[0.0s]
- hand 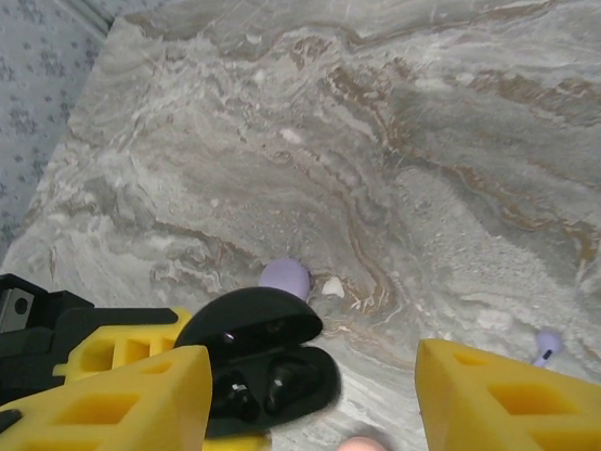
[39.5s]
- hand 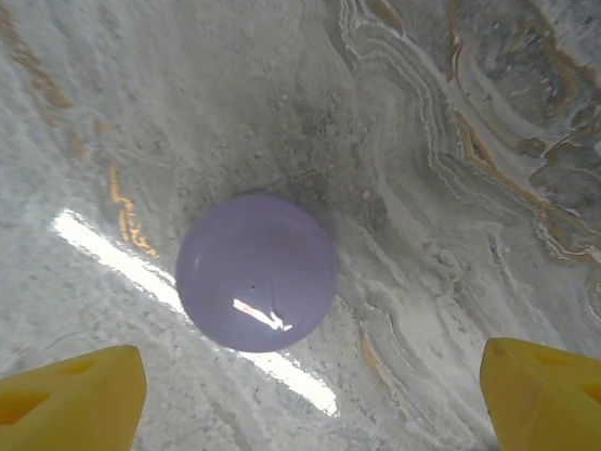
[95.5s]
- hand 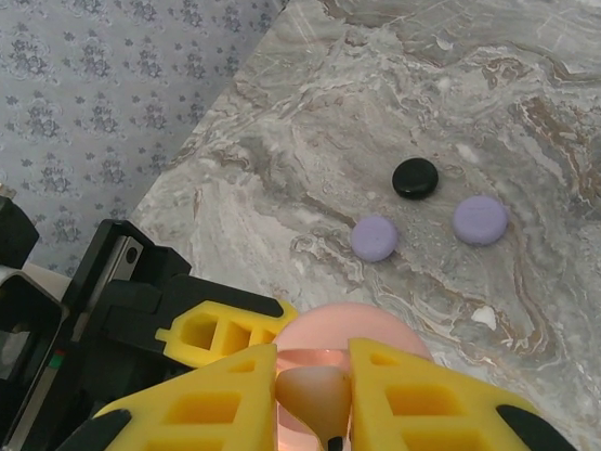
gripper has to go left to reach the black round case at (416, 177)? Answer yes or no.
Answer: no
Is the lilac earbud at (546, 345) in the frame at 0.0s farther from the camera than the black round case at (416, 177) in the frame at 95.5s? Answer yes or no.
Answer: no
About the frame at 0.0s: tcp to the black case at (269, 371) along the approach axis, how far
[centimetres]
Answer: around 2.2 centimeters
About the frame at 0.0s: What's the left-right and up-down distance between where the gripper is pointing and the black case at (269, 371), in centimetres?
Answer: left by 1.2 centimeters, down by 2.6 centimeters
